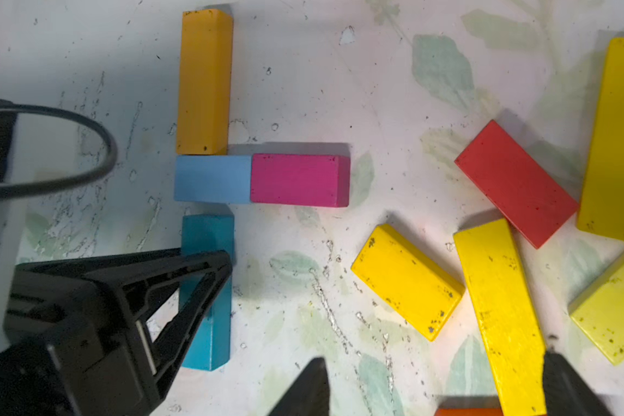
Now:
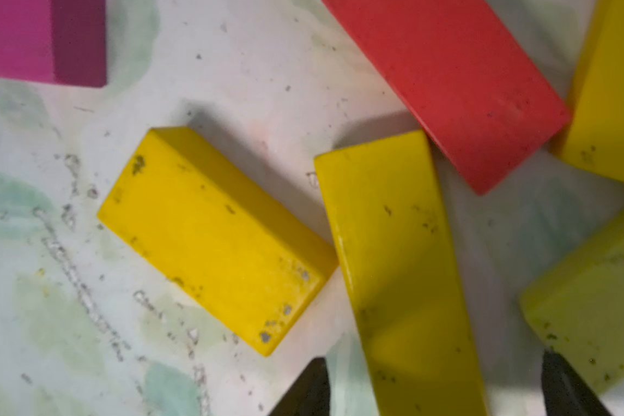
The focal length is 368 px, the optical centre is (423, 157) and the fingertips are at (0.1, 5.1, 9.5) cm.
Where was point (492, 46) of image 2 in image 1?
[535, 177]
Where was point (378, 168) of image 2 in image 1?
[484, 238]
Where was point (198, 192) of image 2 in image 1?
[398, 254]
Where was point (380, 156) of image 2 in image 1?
[485, 231]
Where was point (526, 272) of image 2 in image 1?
[569, 292]
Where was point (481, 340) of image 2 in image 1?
[545, 329]
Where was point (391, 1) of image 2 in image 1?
[486, 160]
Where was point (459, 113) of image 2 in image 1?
[522, 208]
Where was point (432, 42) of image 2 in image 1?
[507, 177]
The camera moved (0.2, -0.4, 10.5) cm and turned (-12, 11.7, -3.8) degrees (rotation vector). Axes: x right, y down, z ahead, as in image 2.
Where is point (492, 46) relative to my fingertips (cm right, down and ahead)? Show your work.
In image 1: (535, 177)
Lens distortion: small, but non-square pixels can throw off triangulation
Depth by eye ≈ 8.5 cm
Right of the camera ≈ 1.6 cm
Down from the camera ≈ -2.4 cm
From the fingertips = (right, down, depth) - fingertips = (1.6, -2.4, 8.5) - (0.1, 5.1, 9.5) = (1.5, -7.5, -1.0) cm
Between the fingers? no
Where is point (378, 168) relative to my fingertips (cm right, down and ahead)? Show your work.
In image 1: (484, 238)
Lens distortion: small
Without the rotation = (484, 238) rotated by (12, -11.7, 3.8) degrees = (405, 160)
Disparity in x = 405 - 378 = 27 px
Pixels from centre = 405 - 423 = -18 px
Depth = (focal length * move right - pixels from centre * move ahead) / disparity = (368 * 0.2 - (-18) * 10.5) / 27 = (73.6 - (-189)) / 27 = 262.6 / 27 = 9.7 cm
Right of the camera = (x - centre x) * depth / focal length = (378 - 423) * 9.7 / 368 = -1.2 cm
Down from the camera = (y - centre y) * depth / focal length = (168 - 157) * 9.7 / 368 = 0.3 cm
From the fingertips = (right, down, depth) - fingertips = (-1.2, 0.3, 9.7) - (0.1, 5.1, 9.5) = (-1.3, -4.8, 0.2) cm
Between the fingers? no
